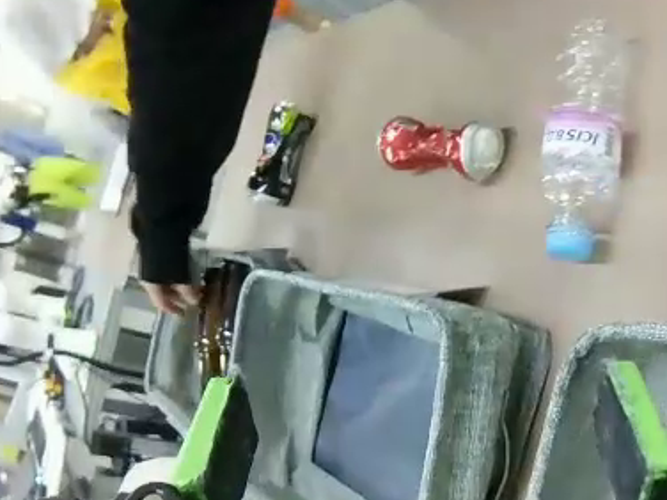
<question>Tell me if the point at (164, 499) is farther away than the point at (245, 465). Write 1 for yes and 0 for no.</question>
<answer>0</answer>
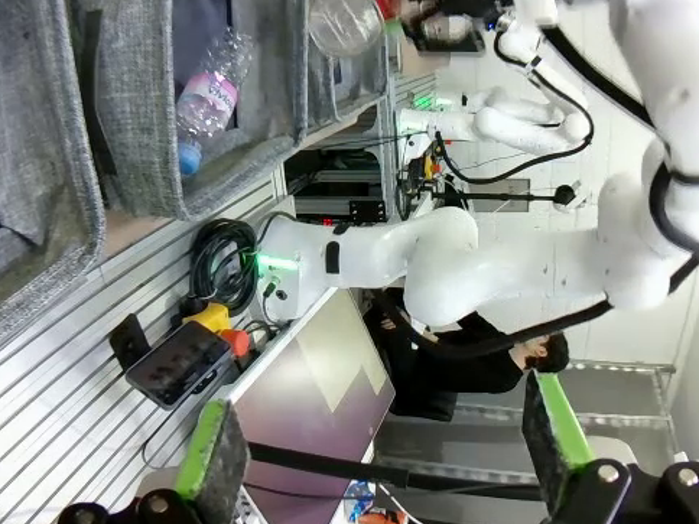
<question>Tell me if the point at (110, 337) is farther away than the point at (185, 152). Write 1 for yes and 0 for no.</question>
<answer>1</answer>
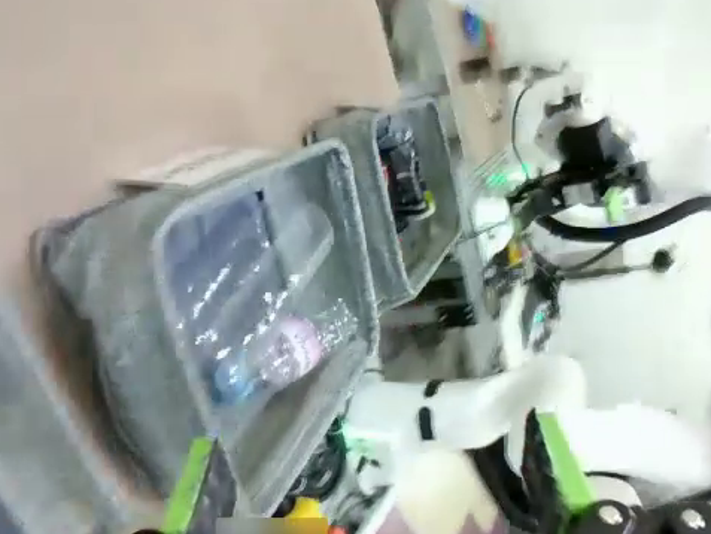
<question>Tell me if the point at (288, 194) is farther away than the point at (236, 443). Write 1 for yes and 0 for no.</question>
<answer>1</answer>
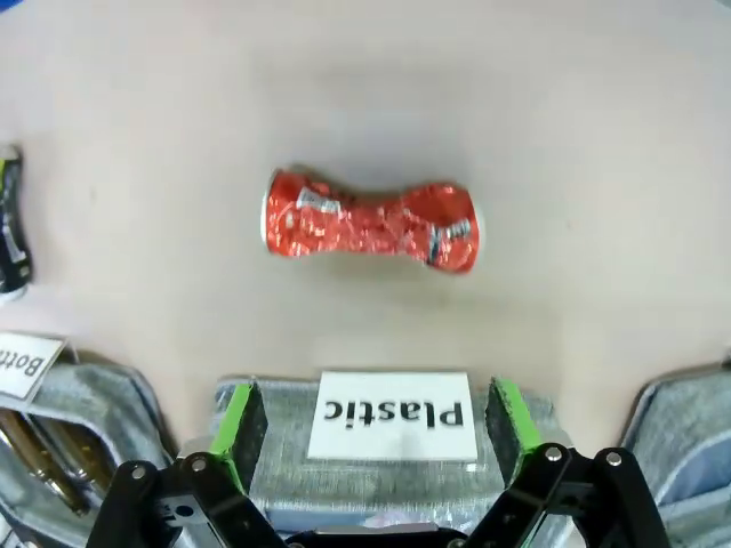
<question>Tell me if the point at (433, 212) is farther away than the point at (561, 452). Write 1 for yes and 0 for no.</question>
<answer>1</answer>
